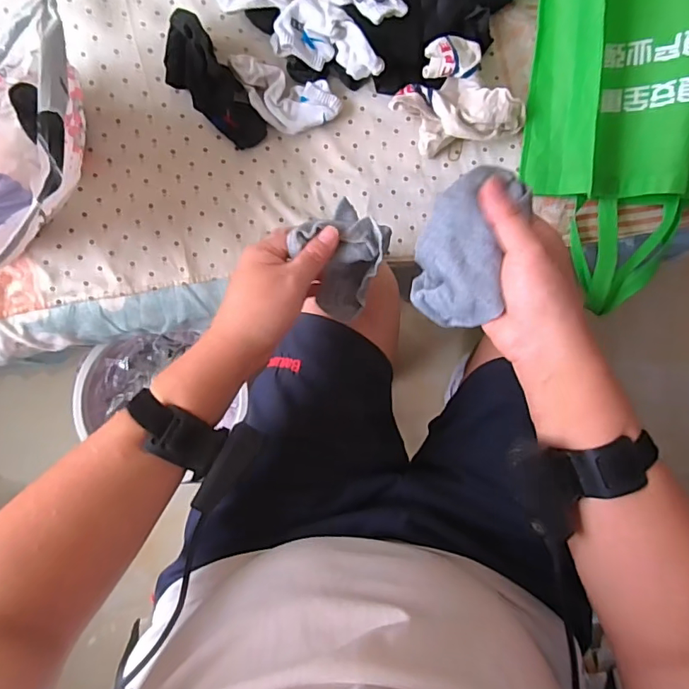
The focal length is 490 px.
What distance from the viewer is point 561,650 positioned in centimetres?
39.5

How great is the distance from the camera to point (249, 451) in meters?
0.396

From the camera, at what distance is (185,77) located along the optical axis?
1.875 ft

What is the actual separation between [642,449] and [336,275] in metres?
0.278

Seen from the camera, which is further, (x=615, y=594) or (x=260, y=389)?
(x=260, y=389)

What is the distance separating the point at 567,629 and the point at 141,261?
572 millimetres

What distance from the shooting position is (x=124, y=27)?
1.869 feet

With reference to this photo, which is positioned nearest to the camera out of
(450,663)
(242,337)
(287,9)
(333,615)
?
(450,663)

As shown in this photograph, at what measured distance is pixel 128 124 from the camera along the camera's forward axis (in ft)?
1.904

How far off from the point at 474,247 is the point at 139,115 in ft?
1.513

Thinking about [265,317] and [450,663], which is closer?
[450,663]

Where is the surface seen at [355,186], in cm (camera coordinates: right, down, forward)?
(1.4, -20.1, 60.3)

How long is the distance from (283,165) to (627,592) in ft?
1.795

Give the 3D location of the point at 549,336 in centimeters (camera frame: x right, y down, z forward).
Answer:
(14.4, -0.7, 33.8)

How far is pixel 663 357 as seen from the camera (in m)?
1.090

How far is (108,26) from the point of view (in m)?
0.566

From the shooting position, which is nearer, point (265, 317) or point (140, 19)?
point (265, 317)

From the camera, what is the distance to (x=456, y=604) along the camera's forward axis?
1.122ft

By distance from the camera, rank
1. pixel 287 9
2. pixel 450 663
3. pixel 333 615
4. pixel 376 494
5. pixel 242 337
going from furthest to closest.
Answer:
pixel 287 9 → pixel 376 494 → pixel 242 337 → pixel 333 615 → pixel 450 663

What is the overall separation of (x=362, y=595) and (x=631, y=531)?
0.618ft

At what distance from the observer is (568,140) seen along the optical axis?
0.589 metres

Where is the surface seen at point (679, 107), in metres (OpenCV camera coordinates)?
(0.393, -0.280, 0.549)

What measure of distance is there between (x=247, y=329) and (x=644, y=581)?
0.325 meters
